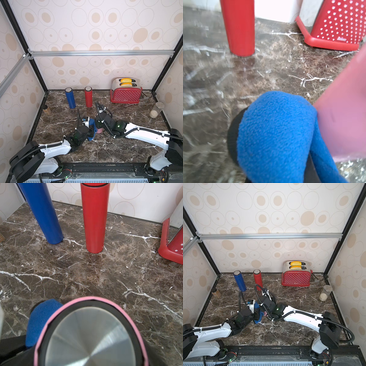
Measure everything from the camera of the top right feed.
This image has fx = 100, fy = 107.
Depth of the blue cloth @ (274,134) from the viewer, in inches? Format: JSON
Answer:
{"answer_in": 2.2}
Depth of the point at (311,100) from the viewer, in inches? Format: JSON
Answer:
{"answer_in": 9.7}
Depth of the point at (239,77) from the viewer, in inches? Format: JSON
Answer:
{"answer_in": 10.1}
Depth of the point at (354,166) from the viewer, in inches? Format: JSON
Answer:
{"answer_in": 2.4}
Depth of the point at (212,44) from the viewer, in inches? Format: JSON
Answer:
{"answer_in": 11.9}
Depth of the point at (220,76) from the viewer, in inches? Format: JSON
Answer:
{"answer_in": 9.9}
